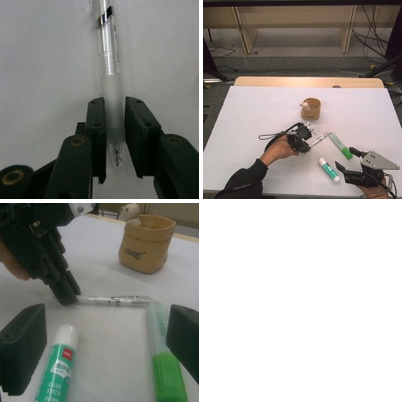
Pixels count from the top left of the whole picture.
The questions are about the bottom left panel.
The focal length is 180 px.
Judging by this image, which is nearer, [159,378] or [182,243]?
[159,378]

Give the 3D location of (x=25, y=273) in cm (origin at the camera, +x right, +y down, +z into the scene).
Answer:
(-8.5, -3.4, 20.1)

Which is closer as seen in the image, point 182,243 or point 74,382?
point 74,382

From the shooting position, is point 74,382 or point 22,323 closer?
point 22,323

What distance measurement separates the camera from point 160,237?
10.79 inches

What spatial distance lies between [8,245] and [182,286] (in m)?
0.250

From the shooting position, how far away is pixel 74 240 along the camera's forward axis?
434mm

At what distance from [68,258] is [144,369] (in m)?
0.265

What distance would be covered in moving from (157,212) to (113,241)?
1.426 m

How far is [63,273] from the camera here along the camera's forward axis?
0.238m

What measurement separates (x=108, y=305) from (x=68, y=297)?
0.057 metres

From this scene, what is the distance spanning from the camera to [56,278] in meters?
0.210

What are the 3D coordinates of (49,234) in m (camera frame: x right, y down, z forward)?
(-0.061, -0.082, 0.215)

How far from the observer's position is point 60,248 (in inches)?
9.16

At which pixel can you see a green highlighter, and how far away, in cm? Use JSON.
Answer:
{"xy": [164, 361], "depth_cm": 16.8}

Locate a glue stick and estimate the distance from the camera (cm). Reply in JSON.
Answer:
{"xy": [57, 369], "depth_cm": 14.9}

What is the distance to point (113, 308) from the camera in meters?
0.248

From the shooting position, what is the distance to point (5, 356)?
6.3 cm

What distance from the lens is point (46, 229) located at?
19.5cm
